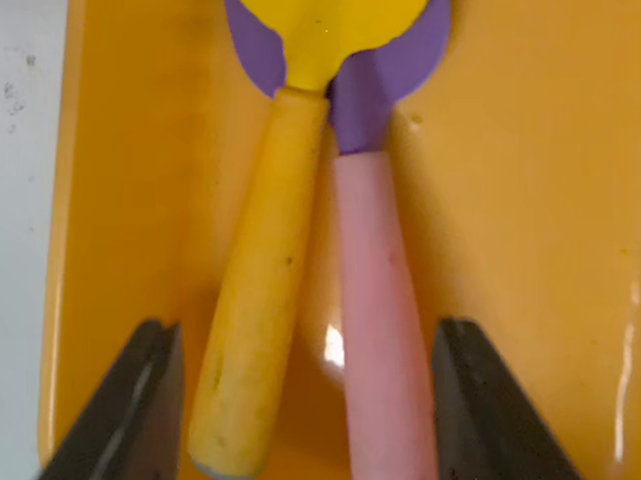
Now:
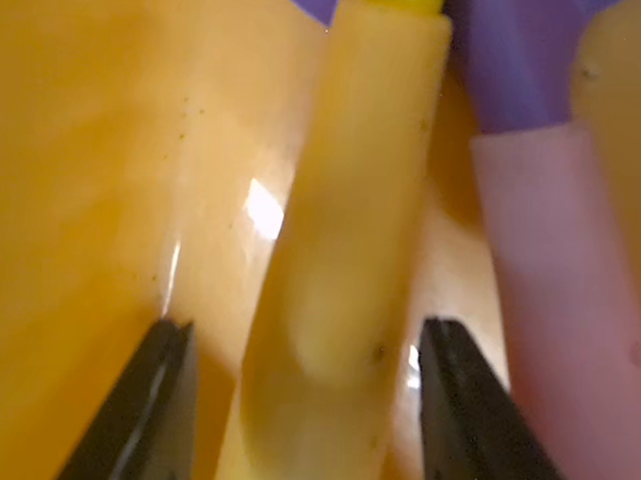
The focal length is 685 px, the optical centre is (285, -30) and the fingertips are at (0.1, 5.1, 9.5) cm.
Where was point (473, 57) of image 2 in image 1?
[336, 119]
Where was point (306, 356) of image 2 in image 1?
[258, 261]
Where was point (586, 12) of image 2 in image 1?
[392, 100]
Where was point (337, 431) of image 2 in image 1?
[265, 298]
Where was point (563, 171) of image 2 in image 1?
[369, 172]
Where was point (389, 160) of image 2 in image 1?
[295, 167]
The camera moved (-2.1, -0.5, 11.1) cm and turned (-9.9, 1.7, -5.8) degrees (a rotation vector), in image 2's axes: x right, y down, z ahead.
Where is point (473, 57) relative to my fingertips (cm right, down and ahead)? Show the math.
Same point in image 1: (336, 119)
Lens distortion: small
Corrected for the turn = (336, 119) rotated by (9.9, -1.7, 5.8) degrees = (306, 2)
Disparity in x = 306 - 473 = -167 px
Pixels from centre = 306 - 285 = 21 px
Depth = (focal length * move right - pixels from centre * move ahead) / disparity = (685 * (-2.1) - 21 * 11.1) / (-167) = (-1438.5 - 233.1) / (-167) = -1671.6 / (-167) = 10.0 cm
Right of the camera = (x - centre x) * depth / focal length = (473 - 285) * 10.0 / 685 = 2.7 cm
Down from the camera = (y - centre y) * depth / focal length = (57 - (-30)) * 10.0 / 685 = 1.3 cm
From the fingertips = (right, down, depth) - fingertips = (2.7, 1.3, 10.0) - (0.1, 5.1, 9.5) = (2.6, -3.8, 0.5) cm
If I closed now, would that point be between the fingertips? no
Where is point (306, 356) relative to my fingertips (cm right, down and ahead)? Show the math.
Same point in image 1: (258, 261)
Lens distortion: small
Corrected for the turn = (258, 261) rotated by (9.9, -1.7, 5.8) degrees = (218, 125)
Disparity in y = 125 - 356 = -231 px
Pixels from centre = 125 - (-30) = 155 px
Depth = (focal length * move down - pixels from centre * move ahead) / disparity = (685 * (-0.5) - 155 * 11.1) / (-231) = (-342.5 - 1720.5) / (-231) = -2063 / (-231) = 8.9 cm
Right of the camera ≈ 0.3 cm
Down from the camera ≈ 4.7 cm
From the fingertips = (right, down, depth) - fingertips = (0.3, 4.7, 8.9) - (0.1, 5.1, 9.5) = (0.2, -0.4, -0.6) cm
If I closed now, would that point be between the fingertips? yes
